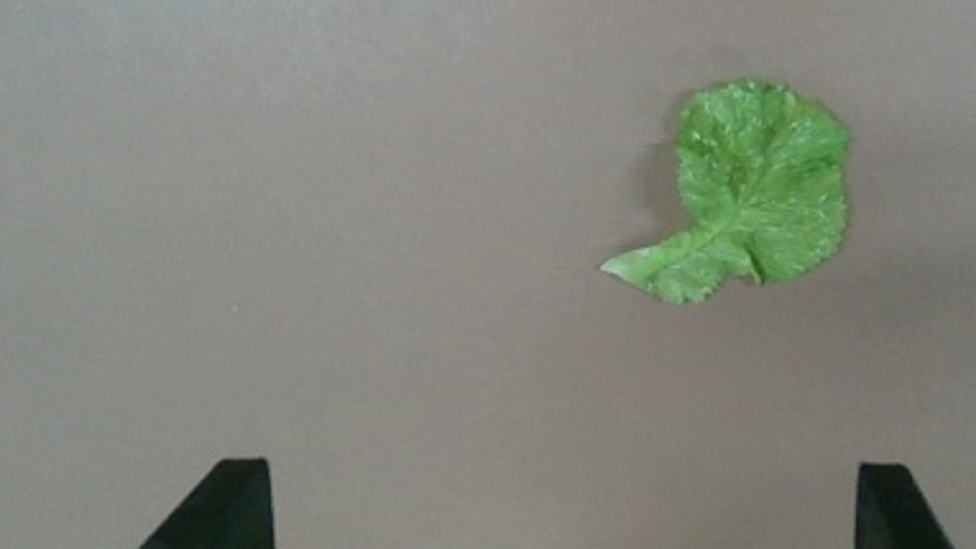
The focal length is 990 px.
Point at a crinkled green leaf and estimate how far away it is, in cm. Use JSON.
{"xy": [762, 149], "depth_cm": 61.8}
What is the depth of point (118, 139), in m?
0.612
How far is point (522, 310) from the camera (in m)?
0.630
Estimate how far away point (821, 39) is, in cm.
61.8
